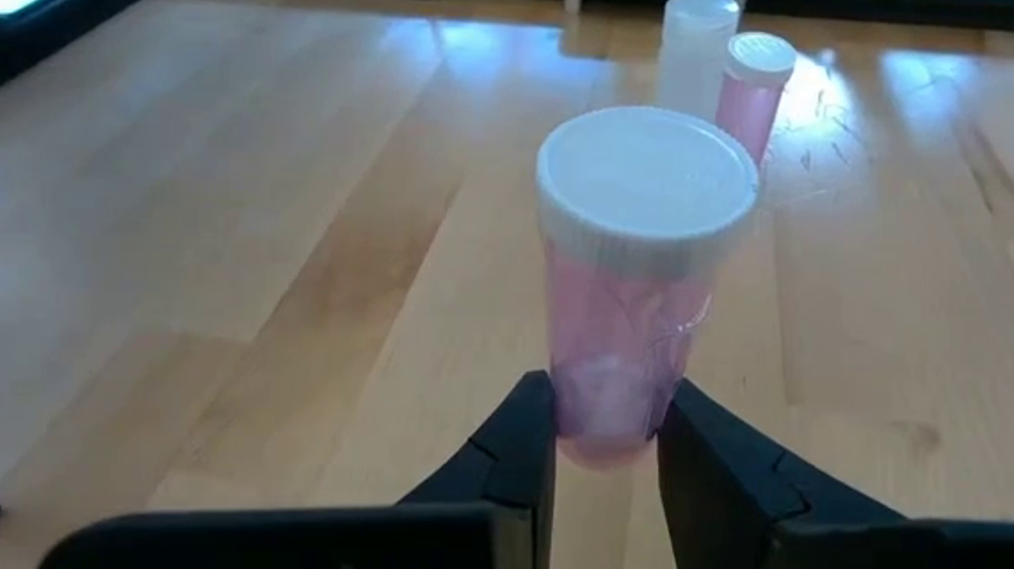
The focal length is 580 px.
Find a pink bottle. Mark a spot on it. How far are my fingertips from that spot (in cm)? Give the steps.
Where the fingertips would meet: at (616, 406), depth ≈ 11.0 cm
Pink bottle: at (648, 175), depth ≈ 7.0 cm
Forward = object depth − fingertip depth = 7.0 − 11.0 = -4.0 cm
Right of the fingertips ≈ 0.0 cm
Down from the fingertips ≈ -3.5 cm
Total distance = √(forward² + right² + down²) = √((-4.0)² + 0.0² + (-3.5)²) = 5.3 cm
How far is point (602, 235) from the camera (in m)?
0.07
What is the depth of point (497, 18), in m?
0.38
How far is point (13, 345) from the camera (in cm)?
20.9
